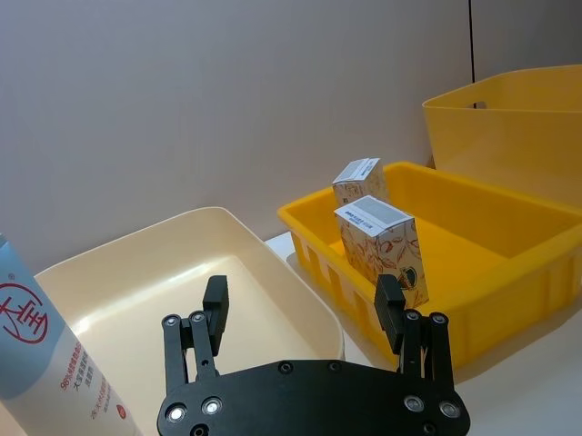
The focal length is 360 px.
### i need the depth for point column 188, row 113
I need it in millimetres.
426mm

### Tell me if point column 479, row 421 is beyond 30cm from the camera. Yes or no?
no

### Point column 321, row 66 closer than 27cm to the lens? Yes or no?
no

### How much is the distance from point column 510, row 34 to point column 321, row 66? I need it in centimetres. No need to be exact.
33cm

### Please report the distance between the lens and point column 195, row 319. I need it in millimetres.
158mm

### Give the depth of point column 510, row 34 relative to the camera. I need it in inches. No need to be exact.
22in

